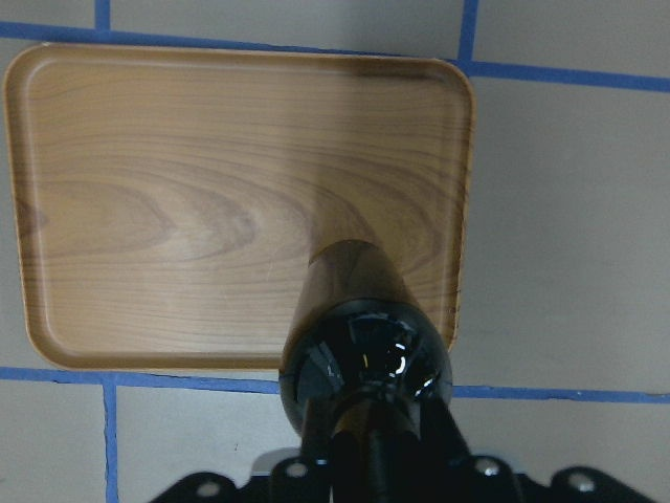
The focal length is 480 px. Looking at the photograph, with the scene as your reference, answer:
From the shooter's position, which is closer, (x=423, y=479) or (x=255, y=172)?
(x=423, y=479)

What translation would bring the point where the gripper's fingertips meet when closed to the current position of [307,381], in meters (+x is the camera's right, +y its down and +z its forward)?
(-0.025, -0.006, 0.033)

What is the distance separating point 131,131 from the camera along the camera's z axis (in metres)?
0.33

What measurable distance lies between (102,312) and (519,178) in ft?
1.05

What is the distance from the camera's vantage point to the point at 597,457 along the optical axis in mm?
403

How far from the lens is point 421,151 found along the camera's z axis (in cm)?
34.1

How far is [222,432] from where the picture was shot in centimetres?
37.9

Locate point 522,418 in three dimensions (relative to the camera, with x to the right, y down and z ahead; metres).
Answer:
(0.148, 0.136, 0.392)

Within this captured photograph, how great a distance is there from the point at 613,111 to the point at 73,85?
0.37 meters

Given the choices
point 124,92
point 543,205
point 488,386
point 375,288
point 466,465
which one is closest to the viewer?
point 466,465

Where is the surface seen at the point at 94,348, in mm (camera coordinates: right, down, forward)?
(-181, 72, 358)

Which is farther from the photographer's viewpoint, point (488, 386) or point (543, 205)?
point (488, 386)

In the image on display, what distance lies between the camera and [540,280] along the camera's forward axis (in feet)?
1.21

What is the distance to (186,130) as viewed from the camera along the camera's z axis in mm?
330

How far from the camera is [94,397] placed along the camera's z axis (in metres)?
0.37

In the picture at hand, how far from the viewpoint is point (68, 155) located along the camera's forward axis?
12.94 inches

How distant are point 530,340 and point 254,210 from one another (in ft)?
0.77

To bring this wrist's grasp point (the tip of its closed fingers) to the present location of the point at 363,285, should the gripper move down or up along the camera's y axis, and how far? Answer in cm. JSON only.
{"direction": "up", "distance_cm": 4.2}

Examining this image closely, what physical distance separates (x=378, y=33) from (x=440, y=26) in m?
0.04

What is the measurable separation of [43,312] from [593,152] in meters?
0.41

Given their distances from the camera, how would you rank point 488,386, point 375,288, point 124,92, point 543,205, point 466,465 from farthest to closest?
point 488,386 > point 543,205 > point 124,92 > point 375,288 > point 466,465

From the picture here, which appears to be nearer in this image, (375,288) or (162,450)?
(375,288)

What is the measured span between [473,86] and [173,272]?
0.822 ft

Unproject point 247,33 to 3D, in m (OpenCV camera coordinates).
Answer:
(-0.061, -0.145, 0.322)

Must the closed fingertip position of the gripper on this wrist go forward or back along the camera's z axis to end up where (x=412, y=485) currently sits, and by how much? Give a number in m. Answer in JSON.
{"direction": "back", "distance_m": 0.041}

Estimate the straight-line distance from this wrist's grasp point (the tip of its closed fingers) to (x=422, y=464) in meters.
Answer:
0.03

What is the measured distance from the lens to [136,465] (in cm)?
38.1
